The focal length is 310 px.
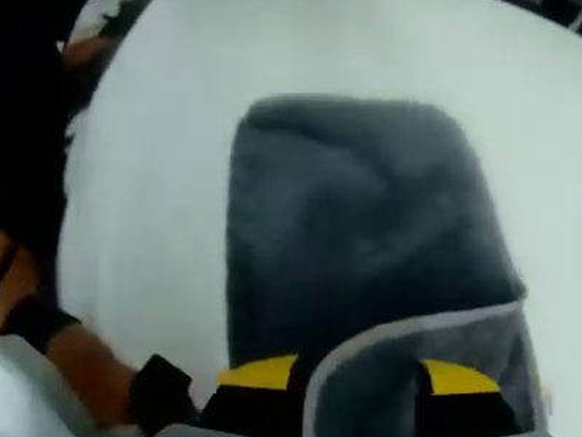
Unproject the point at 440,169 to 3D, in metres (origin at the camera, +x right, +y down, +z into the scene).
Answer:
(0.112, -0.038, 0.211)

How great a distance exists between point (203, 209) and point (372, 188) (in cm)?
12.0

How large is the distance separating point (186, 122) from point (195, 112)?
0.53 inches

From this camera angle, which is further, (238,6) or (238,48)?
(238,6)

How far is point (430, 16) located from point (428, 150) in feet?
1.029

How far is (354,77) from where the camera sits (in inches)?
11.02

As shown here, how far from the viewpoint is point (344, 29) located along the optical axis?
32.7 cm

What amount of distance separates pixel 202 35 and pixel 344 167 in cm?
26.5

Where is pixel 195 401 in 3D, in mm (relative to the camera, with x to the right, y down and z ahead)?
(-63, 109, 158)

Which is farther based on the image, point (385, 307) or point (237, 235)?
point (237, 235)

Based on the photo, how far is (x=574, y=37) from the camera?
0.460 m

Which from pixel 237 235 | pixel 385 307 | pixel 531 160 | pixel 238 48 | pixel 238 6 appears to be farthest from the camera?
pixel 238 6

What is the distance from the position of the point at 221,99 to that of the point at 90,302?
7.98 inches

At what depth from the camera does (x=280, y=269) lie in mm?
189

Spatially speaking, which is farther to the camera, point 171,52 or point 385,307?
point 171,52

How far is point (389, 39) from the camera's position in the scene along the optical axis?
1.049 feet

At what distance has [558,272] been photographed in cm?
18.5

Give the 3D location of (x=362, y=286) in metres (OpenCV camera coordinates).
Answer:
(0.042, 0.041, 0.178)

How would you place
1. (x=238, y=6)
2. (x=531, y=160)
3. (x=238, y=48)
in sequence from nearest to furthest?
1. (x=531, y=160)
2. (x=238, y=48)
3. (x=238, y=6)

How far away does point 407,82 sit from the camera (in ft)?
0.922

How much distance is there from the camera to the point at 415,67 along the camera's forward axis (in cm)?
29.4

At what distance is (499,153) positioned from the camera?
0.240 m

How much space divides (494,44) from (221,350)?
20.73 inches
